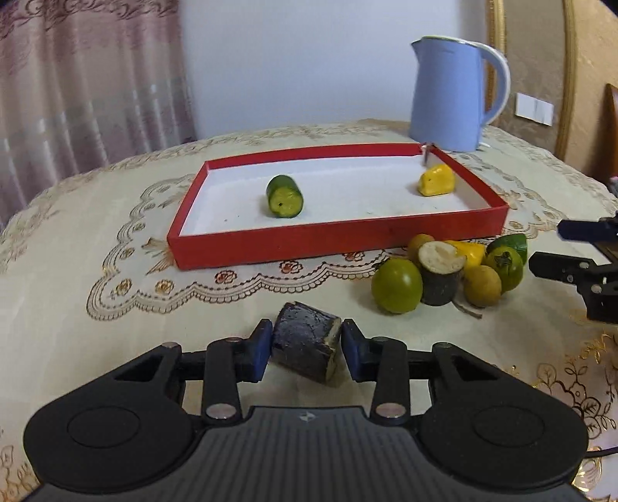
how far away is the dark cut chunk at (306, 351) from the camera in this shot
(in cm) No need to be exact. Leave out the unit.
13
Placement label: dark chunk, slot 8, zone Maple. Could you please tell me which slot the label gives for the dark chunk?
The label gives slot 8 for the dark chunk.
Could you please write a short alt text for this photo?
A black gripper holds a dark cut chunk above a patterned tablecloth, with a red-rimmed tray and a group of produce pieces behind it.
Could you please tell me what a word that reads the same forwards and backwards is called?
A word that reads the same in both directions is called a palindrome.
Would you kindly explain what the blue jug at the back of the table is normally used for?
It is normally used for holding and pouring drinks such as water.
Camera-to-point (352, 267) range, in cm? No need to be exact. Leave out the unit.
23
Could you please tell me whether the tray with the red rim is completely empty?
No, it isn't.
